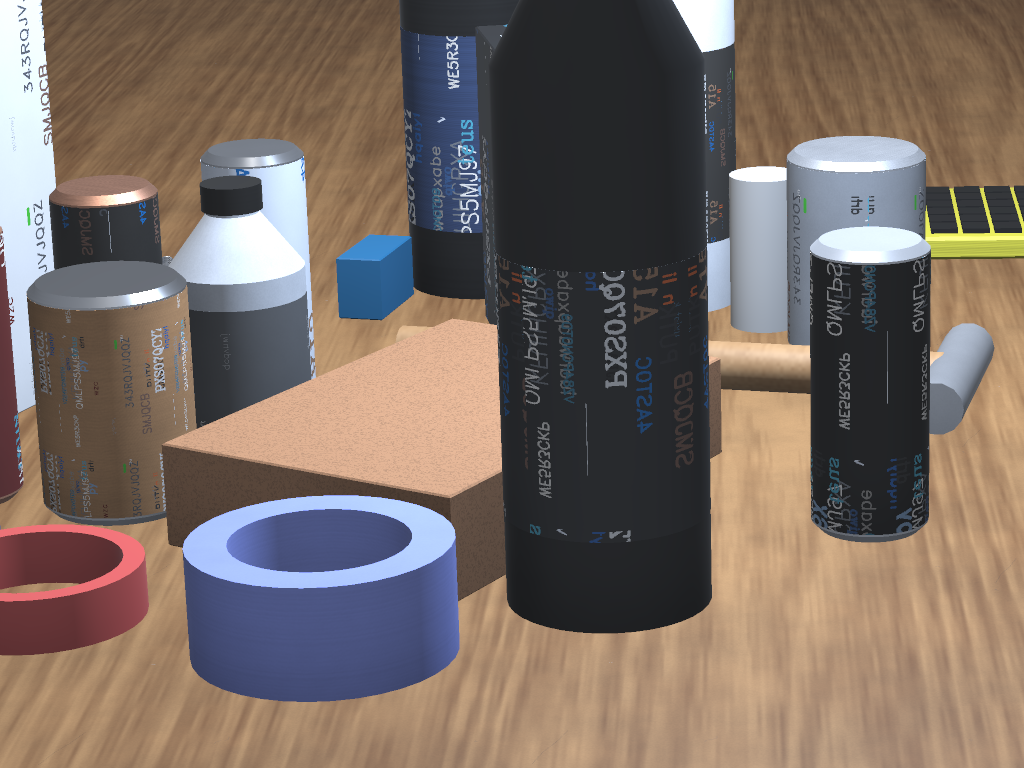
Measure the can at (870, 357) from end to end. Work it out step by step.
Physical size ≈ 14.0 cm
Opposite edges: (870, 227), (870, 542)
Size in the image = 542 − 227 = 315 px
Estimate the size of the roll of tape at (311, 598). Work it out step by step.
Physical size ≈ 10.9 cm
Opposite edges: (186, 605), (457, 592)
Size in the image = √((457 − 186)² + (605 − 592)²) = 271 px
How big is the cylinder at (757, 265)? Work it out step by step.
Physical size ≈ 9.1 cm
Opposite edges: (757, 167), (758, 332)
Size in the image = √((758 − 757)² + (332 − 167)²) = 165 px
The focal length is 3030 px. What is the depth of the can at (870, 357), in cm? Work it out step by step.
Distance = focal length × physical size / size in the image = 3030 × 14.0 / 315 = 134.7 cm
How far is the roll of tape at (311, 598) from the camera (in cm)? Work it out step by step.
Distance = focal length × physical size / size in the image = 3030 × 10.9 / 271 = 121.9 cm
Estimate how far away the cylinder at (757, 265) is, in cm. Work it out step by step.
Distance = focal length × physical size / size in the image = 3030 × 9.1 / 165 = 167.1 cm
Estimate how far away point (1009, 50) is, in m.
2.449
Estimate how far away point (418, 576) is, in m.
1.201
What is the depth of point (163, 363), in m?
1.391
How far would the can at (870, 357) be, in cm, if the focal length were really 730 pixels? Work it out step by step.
Distance = focal length × physical size / size in the image = 730 × 14.0 / 315 = 32.4 cm
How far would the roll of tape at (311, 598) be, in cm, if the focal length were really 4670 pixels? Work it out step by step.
Distance = focal length × physical size / size in the image = 4670 × 10.9 / 271 = 187.8 cm
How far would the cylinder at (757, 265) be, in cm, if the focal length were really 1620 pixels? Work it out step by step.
Distance = focal length × physical size / size in the image = 1620 × 9.1 / 165 = 89.3 cm
